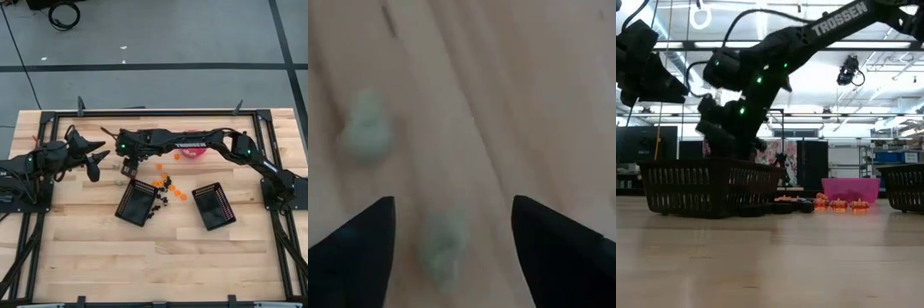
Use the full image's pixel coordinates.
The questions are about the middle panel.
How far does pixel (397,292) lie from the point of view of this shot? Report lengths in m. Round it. About 0.14 m
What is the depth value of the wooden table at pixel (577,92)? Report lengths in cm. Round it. About 17 cm
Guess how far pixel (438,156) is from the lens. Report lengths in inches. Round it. About 6 in
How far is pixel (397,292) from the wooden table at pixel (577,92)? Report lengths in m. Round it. About 0.13 m
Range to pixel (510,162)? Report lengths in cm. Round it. About 16 cm
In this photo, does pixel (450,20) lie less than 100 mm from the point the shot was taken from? No
